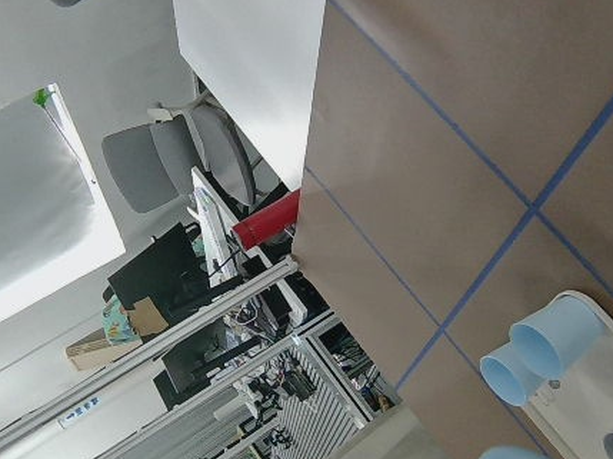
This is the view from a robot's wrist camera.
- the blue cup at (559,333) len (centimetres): 9.8
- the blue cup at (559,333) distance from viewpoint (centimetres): 72.8
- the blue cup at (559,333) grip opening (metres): 0.068
